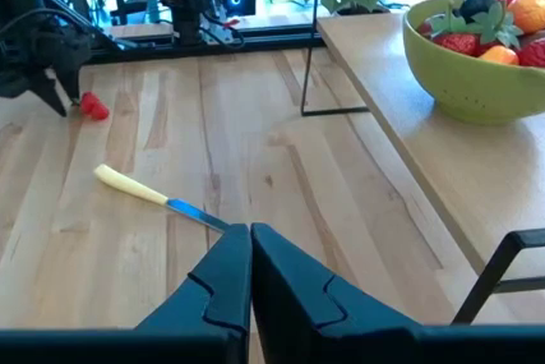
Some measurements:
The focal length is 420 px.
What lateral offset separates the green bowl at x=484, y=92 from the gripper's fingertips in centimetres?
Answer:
right: 17.6
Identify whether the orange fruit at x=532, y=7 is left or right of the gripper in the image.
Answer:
right
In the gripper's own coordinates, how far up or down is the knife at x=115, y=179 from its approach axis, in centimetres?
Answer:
down: 12.8
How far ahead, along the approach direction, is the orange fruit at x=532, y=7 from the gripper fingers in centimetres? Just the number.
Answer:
21.8
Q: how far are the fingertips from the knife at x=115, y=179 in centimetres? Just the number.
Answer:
42.6
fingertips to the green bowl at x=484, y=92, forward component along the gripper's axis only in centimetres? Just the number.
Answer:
19.5
